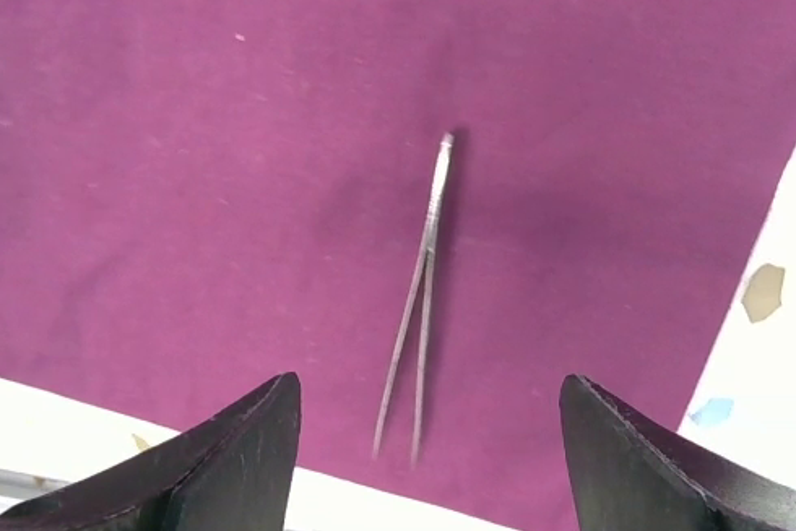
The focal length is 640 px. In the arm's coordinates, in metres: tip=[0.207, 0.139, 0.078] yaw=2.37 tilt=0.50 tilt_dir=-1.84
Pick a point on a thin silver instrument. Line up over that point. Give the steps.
Thin silver instrument: pixel (428, 250)
Where the gripper would land: (485, 280)
Gap right in the picture ≈ -0.018 m
Gap up in the picture ≈ 0.009 m
Picture right, in the arm's axes = (cos(yaw), sin(yaw)) = (cos(2.37), sin(2.37)) = (-0.717, 0.697)
Picture up, in the arm's axes = (-sin(yaw), cos(yaw)) = (-0.697, -0.717)
Move = gap right × picture right + gap up × picture up = -0.018 × (-0.717, 0.697) + 0.009 × (-0.697, -0.717) = (0.007, -0.019) m
New position = tip + move = (0.207, 0.139) + (0.007, -0.019) = (0.214, 0.120) m
Length of the move = √(0.007² + (-0.019)²) = 0.02025 m
Already lined up (within 0.02 m)? 0.02025 ≥ 0.02, so no
